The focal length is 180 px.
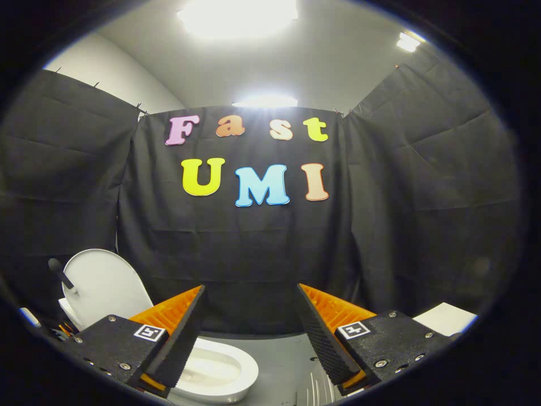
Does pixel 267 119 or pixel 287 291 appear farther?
pixel 267 119

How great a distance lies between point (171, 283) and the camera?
100.4 centimetres

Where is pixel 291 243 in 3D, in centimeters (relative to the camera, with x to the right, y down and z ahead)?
(13.4, 28.9, 111.7)

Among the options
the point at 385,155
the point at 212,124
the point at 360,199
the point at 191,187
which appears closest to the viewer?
the point at 385,155

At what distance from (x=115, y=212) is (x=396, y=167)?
1.824 meters

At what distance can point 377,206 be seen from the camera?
0.930 meters

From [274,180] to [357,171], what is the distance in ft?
1.857

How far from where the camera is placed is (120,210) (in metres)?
1.017

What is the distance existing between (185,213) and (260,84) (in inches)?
102.16

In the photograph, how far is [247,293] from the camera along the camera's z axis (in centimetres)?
103.4

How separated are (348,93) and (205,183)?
283.7cm

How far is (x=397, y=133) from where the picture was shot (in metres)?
0.784

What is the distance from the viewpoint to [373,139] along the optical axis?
40.13 inches

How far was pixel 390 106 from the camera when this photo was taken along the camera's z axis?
796 mm

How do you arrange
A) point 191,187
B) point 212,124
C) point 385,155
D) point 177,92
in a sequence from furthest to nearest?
point 177,92 → point 212,124 → point 191,187 → point 385,155

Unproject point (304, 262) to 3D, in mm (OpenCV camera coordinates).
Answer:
(216, 423, 1090)

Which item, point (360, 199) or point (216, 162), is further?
point (216, 162)

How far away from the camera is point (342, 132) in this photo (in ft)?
4.400

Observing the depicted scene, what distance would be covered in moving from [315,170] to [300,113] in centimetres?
66.3

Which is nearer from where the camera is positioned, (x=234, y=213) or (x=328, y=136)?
(x=234, y=213)

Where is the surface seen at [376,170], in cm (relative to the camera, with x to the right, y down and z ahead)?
(65.0, -23.0, 98.1)

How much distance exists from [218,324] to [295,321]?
52.8cm

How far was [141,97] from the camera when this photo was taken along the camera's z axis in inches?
62.62
